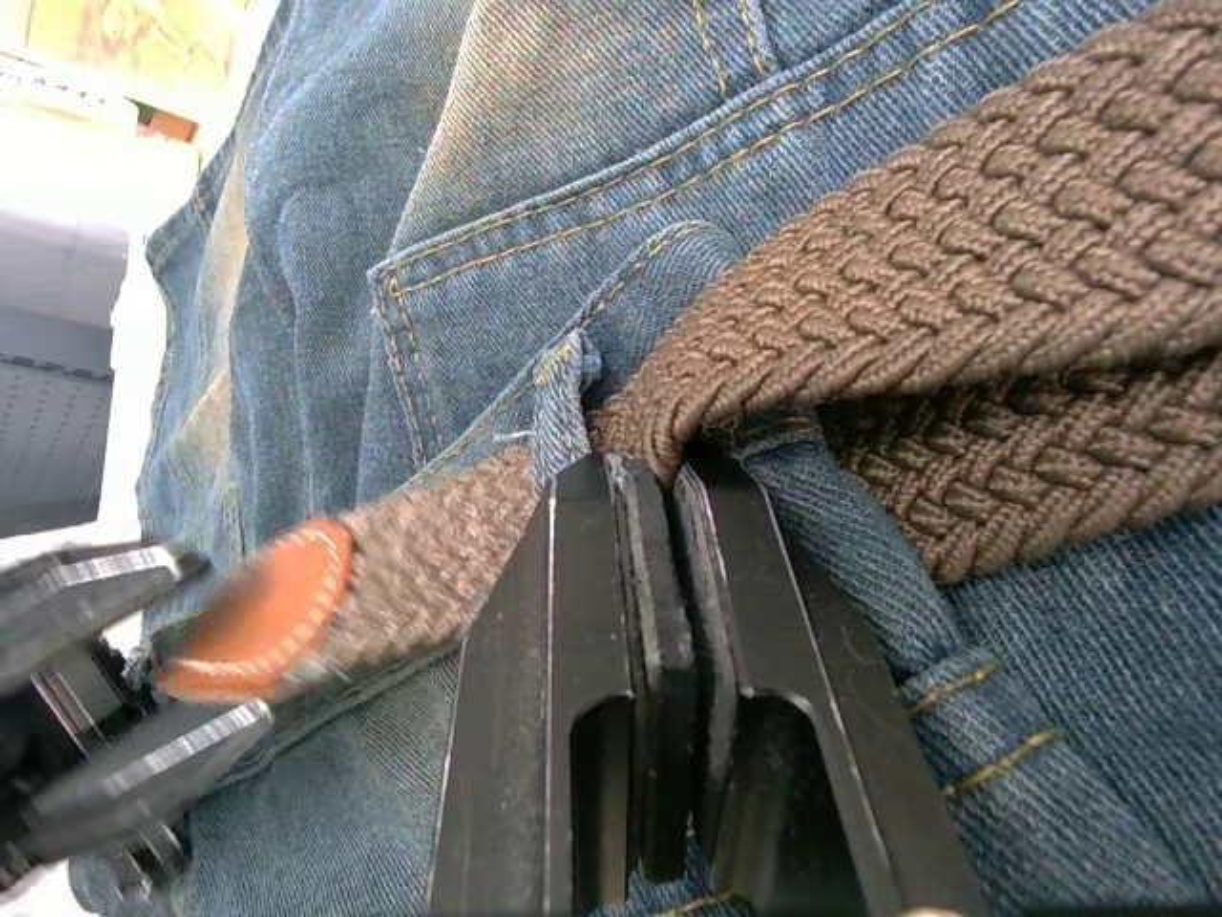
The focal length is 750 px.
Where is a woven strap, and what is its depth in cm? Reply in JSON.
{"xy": [1037, 239], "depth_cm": 6.9}
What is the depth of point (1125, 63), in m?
0.068
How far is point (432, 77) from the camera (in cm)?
16.8
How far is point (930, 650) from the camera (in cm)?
7.8
